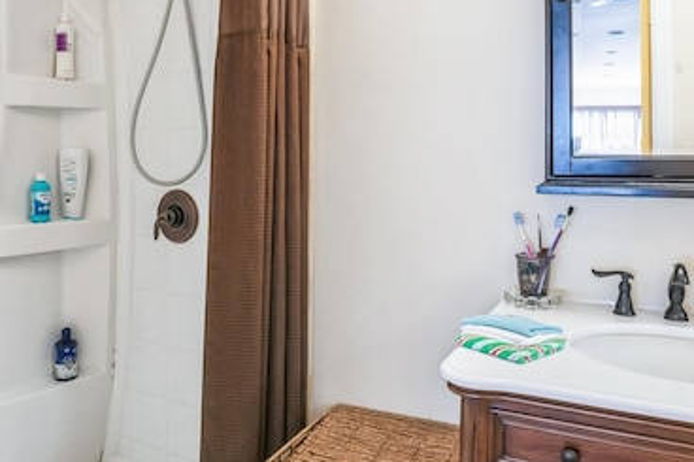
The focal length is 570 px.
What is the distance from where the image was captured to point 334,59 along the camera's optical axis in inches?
64.1

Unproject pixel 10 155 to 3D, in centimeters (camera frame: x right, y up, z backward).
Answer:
(-105, 24, -179)

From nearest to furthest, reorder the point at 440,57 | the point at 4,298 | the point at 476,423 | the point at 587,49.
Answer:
the point at 476,423
the point at 587,49
the point at 440,57
the point at 4,298

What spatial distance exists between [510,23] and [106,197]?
1.45m

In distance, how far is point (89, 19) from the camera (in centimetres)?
194

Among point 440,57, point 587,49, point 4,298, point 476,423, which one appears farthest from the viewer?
point 4,298

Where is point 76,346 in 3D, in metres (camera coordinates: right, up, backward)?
(-0.93, -0.39, -2.03)

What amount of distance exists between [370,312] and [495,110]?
66 centimetres

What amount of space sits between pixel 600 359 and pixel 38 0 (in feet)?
6.38

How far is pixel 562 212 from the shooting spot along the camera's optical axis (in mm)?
1380

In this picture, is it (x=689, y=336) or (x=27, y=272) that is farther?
(x=27, y=272)

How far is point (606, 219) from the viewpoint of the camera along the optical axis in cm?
134

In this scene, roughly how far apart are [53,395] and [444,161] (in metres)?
1.47

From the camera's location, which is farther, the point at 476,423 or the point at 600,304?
the point at 600,304

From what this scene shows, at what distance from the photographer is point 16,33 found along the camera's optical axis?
5.77 ft

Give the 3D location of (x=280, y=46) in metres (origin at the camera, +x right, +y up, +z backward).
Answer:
(-0.18, 0.50, -1.50)

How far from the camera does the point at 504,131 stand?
1423 mm

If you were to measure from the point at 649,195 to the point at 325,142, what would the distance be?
88 cm

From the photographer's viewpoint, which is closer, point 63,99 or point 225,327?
point 225,327

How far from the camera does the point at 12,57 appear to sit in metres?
1.76

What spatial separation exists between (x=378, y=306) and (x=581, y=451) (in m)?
0.77

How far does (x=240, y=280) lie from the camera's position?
1495 mm

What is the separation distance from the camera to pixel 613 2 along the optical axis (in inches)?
48.2
